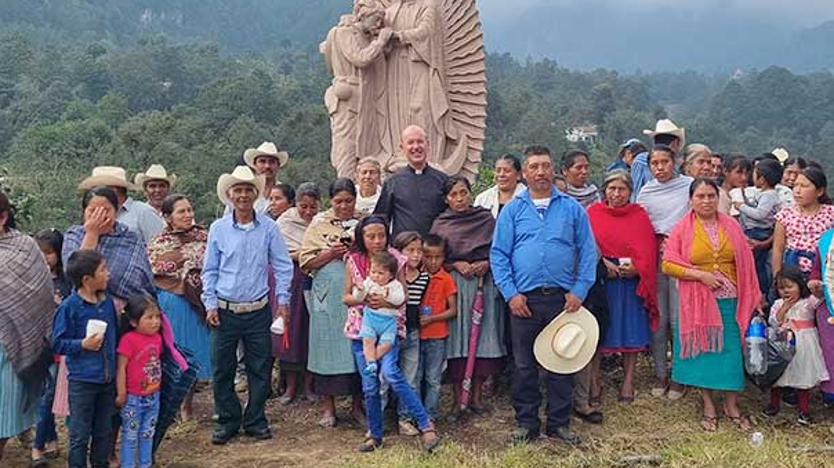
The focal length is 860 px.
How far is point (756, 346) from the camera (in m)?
5.023
